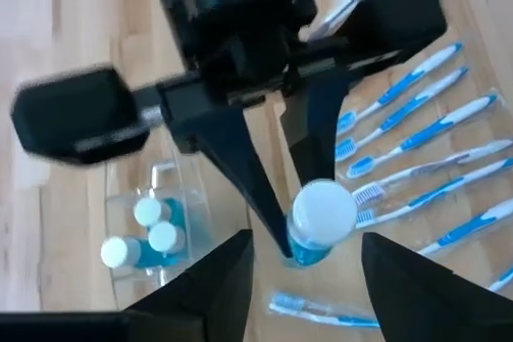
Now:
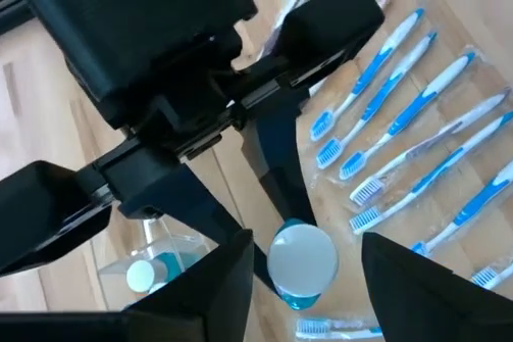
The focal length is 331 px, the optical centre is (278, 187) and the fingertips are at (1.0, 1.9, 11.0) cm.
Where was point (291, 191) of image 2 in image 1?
[320, 162]
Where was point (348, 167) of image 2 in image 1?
[356, 168]
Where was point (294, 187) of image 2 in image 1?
[324, 159]
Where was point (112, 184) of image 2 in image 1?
[168, 105]
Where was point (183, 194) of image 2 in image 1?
[226, 133]
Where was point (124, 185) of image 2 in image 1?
[178, 109]
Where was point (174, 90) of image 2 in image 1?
[250, 35]
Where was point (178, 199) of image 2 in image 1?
[221, 137]
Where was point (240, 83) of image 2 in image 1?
[300, 51]
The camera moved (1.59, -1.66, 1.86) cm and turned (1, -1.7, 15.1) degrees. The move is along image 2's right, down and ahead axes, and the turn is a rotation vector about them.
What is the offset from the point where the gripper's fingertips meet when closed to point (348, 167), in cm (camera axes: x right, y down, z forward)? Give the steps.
Same point in image 1: (356, 168)
Lens distortion: small, but the point shifts too little to triangulate reliably
Estimated depth ≈ 31.8 cm
Right of the camera = (x − centre x) × depth ÷ focal length = (348 − 278) × 31.8 ÷ 331 = 6.7 cm
Down from the camera = (y − centre y) × depth ÷ focal length = (167 − 187) × 31.8 ÷ 331 = -1.9 cm
Offset = (right, down, depth) − fingertips = (6.7, -1.9, 31.8) − (1.0, 1.9, 11.0) = (5.7, -3.8, 20.8) cm
Would closing now pinch that exact spot? no
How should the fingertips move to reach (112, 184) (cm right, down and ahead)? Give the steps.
Same point in image 1: (168, 105)
Lens distortion: small
With the camera's turn undone = (168, 105) rotated by (-1, 1.7, -15.1) degrees = (163, 142)
Parallax in x = 163 − 112 = 51 px
Pixels from centre = 163 − 278 = -115 px
Depth = (focal length × move right − pixels from centre × move ahead) ÷ parallax = (331 × 1.59 − (-115) × 1.86) ÷ 51 = (526.29 − (-213.9)) ÷ 51 = 740.19 ÷ 51 = 14.5 cm
Right of the camera = (x − centre x) × depth ÷ focal length = (112 − 278) × 14.5 ÷ 331 = -7.3 cm
Down from the camera = (y − centre y) × depth ÷ focal length = (184 − 187) × 14.5 ÷ 331 = -0.1 cm
Offset = (right, down, depth) − fingertips = (-7.3, -0.1, 14.5) − (1.0, 1.9, 11.0) = (-8.3, -2.0, 3.5) cm
Would closing now pinch that exact spot? no
